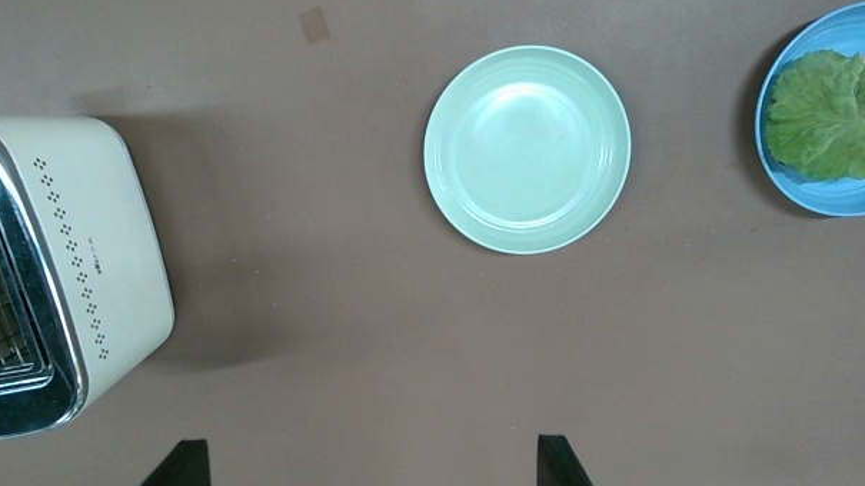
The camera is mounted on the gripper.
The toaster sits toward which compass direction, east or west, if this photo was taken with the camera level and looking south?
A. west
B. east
B. east
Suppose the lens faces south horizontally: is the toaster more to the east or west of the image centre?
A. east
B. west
A. east
